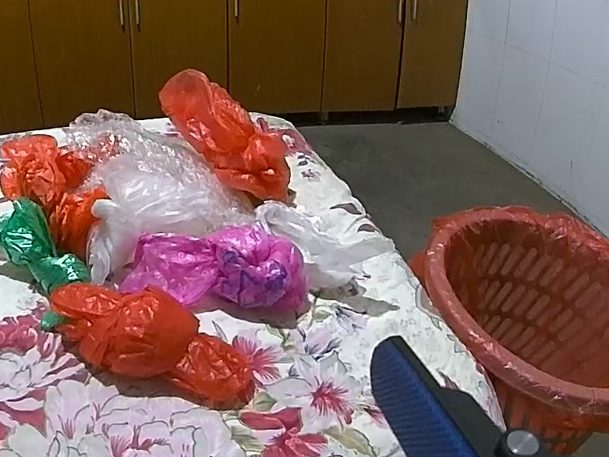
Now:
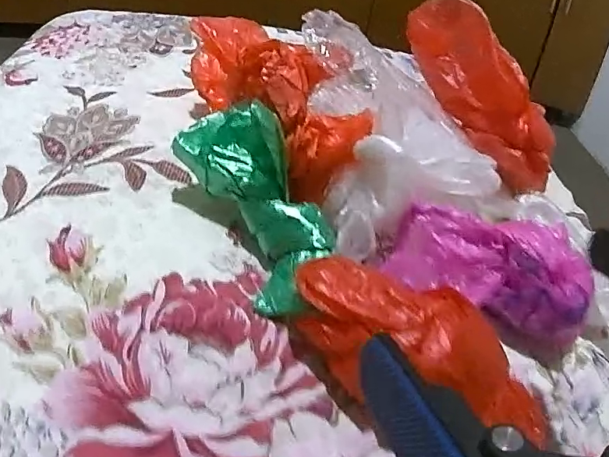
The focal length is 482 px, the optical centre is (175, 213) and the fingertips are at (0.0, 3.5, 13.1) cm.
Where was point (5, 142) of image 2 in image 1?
out of view
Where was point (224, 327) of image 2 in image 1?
[21, 341]
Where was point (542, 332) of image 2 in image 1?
[256, 302]
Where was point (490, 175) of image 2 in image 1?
[200, 202]
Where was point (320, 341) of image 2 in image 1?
[69, 335]
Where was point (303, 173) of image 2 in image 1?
[67, 236]
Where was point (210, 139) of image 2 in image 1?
[6, 228]
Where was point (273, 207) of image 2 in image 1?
[45, 262]
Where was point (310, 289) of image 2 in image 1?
[56, 305]
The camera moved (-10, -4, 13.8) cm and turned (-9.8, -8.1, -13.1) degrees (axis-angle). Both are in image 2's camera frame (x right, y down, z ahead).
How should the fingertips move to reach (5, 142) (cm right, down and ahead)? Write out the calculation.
Same point in image 1: out of view, so can't triangulate
Estimated depth ≈ 32.6 cm
Right of the camera ≈ -12.1 cm
Down from the camera ≈ -5.1 cm
Offset = (right, down, depth) − fingertips = (-12.1, -5.1, 32.6) − (0.0, 3.5, 13.1) = (-12.1, -8.6, 19.5) cm
Is that point where the fingertips would close? no
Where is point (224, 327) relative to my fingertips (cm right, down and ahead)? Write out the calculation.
Same point in image 1: (21, 341)
Lens distortion: too large to triangulate
Estimated depth ≈ 22.0 cm
Right of the camera ≈ 2.3 cm
Down from the camera ≈ 5.4 cm
Offset = (right, down, depth) − fingertips = (2.3, 5.4, 22.0) − (0.0, 3.5, 13.1) = (2.3, 1.9, 8.9) cm
Is that point where the fingertips would close? no
